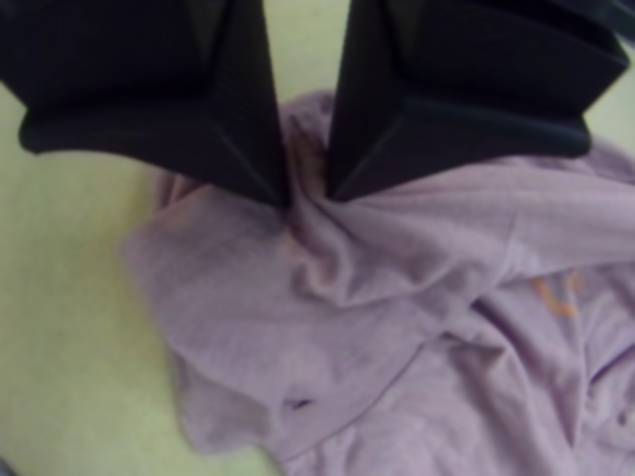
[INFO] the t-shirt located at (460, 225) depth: 128 millimeters.
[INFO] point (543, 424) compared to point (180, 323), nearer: Point (180, 323).
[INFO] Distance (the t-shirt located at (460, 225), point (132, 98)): 117 millimeters.
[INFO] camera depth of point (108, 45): 33 millimeters.
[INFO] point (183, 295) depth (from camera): 111 millimeters.
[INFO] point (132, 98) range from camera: 39 millimeters.
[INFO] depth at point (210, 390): 123 millimeters.
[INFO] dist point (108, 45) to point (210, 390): 122 millimeters.
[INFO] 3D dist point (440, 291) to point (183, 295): 92 millimeters.
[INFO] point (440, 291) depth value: 129 millimeters.
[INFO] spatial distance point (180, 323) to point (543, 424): 170 millimeters.
